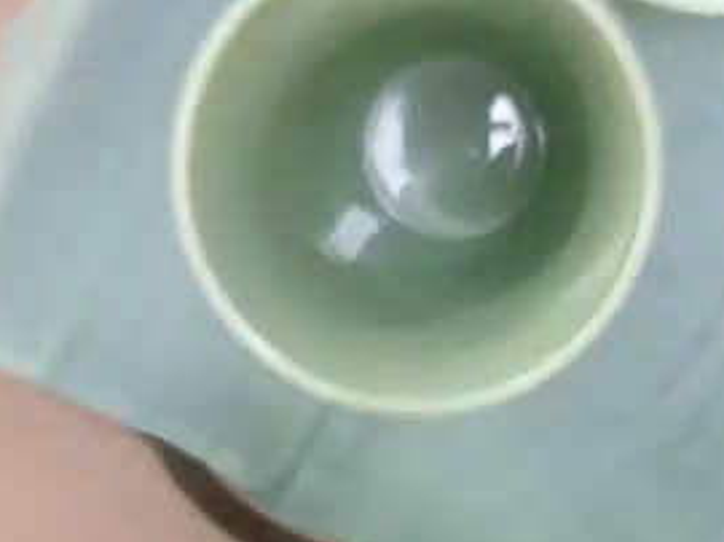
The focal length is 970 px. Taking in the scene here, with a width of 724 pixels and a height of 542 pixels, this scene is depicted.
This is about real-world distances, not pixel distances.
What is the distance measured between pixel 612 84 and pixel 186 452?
0.211 metres

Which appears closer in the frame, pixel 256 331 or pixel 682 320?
pixel 256 331

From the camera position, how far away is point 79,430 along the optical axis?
0.368 m

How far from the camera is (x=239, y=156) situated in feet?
0.674

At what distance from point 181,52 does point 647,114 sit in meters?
0.204

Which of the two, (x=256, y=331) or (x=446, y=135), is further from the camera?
(x=446, y=135)

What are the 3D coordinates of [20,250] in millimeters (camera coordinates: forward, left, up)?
(336, 122, 10)

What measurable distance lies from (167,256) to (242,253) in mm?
148

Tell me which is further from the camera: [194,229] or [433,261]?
[433,261]

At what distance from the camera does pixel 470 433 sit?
13.56 inches

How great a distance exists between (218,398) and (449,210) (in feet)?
0.346

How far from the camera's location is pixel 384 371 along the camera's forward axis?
0.196 m

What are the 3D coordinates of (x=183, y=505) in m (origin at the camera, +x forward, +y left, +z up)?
(0.368, 0.070, -0.090)

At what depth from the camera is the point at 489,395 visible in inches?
6.87

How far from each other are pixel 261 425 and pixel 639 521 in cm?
14.2

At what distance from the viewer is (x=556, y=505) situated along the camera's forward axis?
1.126ft

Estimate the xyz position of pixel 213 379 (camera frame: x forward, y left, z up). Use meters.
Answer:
(0.346, 0.054, -0.038)

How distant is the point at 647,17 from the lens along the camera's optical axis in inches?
12.27

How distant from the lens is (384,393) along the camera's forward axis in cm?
18.1

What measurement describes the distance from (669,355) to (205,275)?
203mm

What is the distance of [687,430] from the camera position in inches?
12.98
